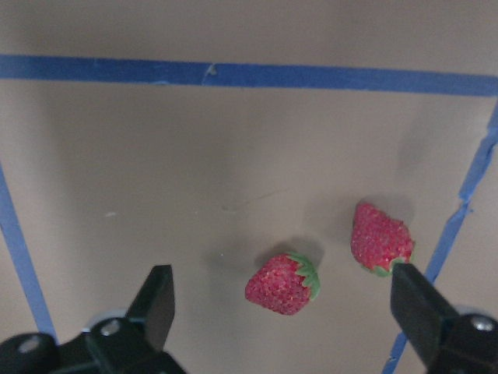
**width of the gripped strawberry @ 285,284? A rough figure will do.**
Approximately 33 mm.

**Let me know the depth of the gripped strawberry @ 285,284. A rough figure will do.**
Around 186 mm.

